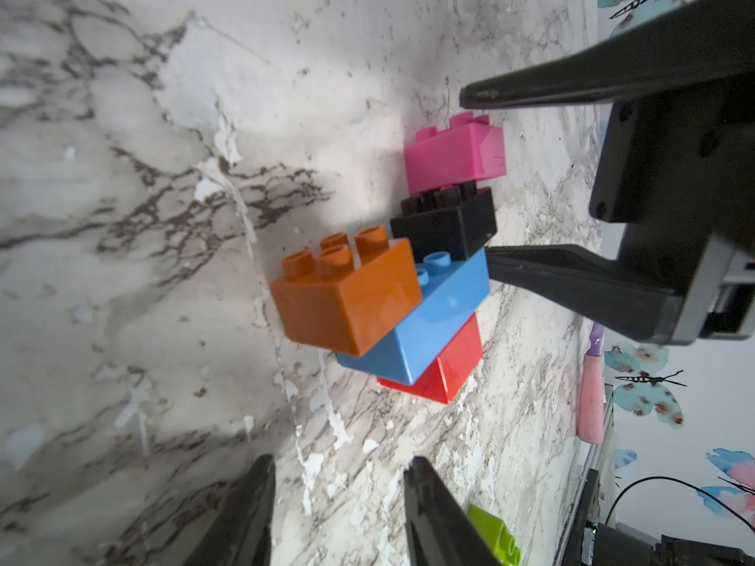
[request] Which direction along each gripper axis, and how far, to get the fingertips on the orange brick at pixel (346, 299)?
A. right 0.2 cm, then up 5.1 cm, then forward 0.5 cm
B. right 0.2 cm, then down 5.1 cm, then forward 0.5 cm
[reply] A
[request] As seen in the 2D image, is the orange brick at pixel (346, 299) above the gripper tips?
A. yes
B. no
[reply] A
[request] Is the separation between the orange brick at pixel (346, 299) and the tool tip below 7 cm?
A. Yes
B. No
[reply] A
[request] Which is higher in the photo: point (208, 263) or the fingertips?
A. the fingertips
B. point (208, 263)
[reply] B
